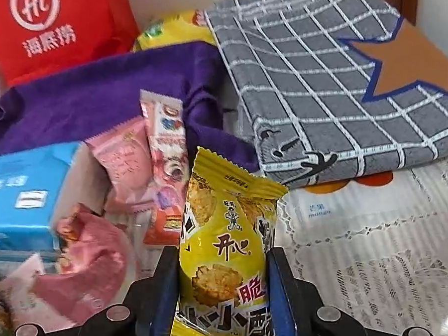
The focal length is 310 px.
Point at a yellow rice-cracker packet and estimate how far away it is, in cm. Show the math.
Position in the image: (229, 212)
Edges: (179, 258), (264, 262)
Apparent size = √((264 - 179)² + (262 - 258)²) = 85 px
True size ≈ 2.9 cm
Depth = focal length · true size / apparent size = 310 · 2.9 / 85 = 10.6 cm
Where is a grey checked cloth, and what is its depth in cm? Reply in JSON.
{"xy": [309, 113], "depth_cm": 24.5}
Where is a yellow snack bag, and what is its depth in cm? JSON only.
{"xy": [187, 26], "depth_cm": 40.9}
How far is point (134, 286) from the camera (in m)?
0.088
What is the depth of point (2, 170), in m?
0.211
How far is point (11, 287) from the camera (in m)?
0.184
